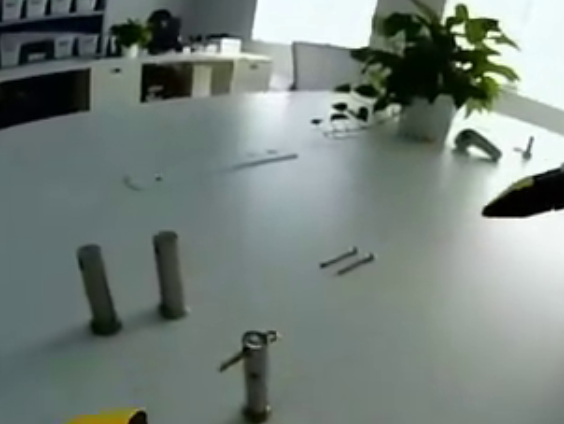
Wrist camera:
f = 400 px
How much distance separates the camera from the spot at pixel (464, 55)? 0.802 m
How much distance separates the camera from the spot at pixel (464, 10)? 0.796 m
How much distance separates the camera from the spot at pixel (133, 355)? 0.252 m
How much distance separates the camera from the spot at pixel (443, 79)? 0.796 m
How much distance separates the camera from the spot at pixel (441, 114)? 0.883 m
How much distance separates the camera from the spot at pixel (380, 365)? 0.258 m
